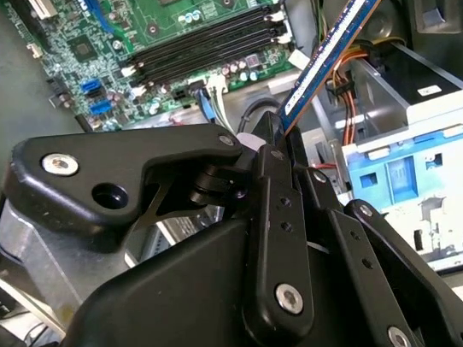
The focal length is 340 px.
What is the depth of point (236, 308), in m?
0.065
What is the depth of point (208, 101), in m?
0.343
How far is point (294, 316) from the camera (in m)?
0.063
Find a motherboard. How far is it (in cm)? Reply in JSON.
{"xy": [130, 24], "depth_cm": 31.6}
